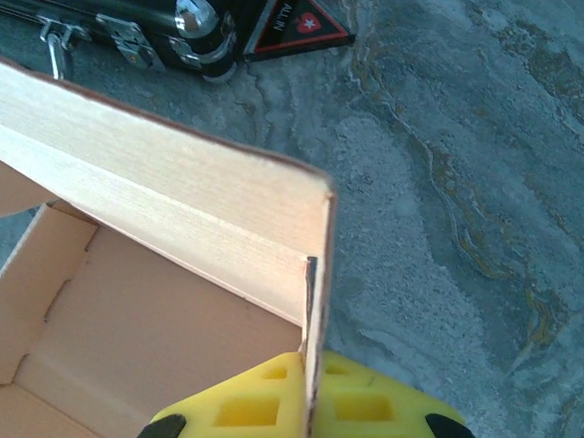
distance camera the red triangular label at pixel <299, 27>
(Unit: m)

0.246 m

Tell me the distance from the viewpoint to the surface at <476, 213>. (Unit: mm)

216 mm

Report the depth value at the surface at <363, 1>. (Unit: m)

0.255 m

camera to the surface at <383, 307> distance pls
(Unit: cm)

21.0 cm

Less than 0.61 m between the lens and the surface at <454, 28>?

yes

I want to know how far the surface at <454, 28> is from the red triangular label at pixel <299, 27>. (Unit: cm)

9.8 cm

